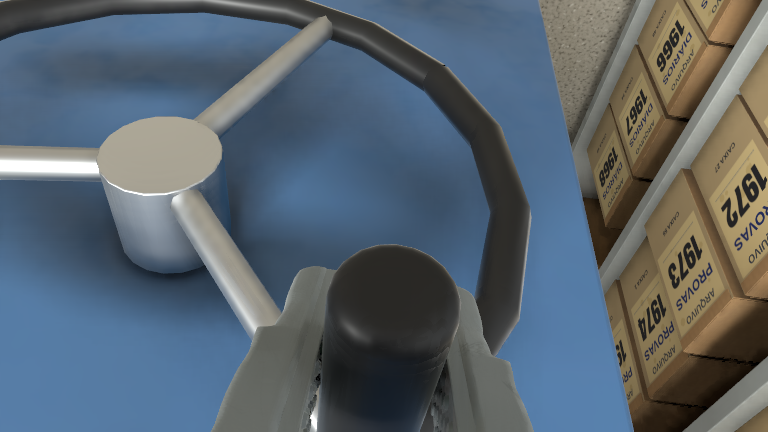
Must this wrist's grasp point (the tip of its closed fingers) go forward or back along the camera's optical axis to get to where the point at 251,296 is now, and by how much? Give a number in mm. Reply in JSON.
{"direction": "forward", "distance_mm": 37}

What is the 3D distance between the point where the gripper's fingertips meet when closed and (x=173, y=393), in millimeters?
113

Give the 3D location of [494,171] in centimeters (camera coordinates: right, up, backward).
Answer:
(4.9, 2.0, -26.3)

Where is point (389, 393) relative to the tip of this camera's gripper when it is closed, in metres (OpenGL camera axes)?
(0.001, -0.009, 0.053)

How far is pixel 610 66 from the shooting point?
1.236 metres

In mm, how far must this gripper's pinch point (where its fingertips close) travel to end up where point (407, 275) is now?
57

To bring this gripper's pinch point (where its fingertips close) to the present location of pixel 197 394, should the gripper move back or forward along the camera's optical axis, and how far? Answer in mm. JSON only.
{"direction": "forward", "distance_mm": 65}

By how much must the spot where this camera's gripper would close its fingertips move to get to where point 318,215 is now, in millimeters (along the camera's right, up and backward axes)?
(-33, 25, -137)

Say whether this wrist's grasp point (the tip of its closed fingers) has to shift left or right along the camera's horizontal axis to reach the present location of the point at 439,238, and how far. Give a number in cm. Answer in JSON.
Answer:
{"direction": "right", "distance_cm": 2.9}

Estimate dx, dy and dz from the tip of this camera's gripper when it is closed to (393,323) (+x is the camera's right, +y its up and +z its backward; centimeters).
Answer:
(0.2, 0.6, 6.2)

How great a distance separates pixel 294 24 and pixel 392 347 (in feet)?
0.947

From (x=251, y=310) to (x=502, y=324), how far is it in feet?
0.285

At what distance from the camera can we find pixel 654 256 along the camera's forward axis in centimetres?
97.1

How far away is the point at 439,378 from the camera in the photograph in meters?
0.128

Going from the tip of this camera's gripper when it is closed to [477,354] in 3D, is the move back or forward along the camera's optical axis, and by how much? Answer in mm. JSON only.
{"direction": "back", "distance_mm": 39}

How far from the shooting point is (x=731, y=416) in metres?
0.711

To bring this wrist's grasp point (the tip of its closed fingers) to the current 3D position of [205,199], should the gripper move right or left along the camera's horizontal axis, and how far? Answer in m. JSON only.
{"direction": "left", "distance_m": 0.072}

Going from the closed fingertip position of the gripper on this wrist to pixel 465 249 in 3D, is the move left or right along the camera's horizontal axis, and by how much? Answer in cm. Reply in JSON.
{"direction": "right", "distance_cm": 4.2}

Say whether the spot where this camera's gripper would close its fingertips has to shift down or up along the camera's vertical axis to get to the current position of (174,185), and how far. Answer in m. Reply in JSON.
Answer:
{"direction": "up", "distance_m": 0.037}

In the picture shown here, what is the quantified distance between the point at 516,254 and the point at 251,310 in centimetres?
10.2
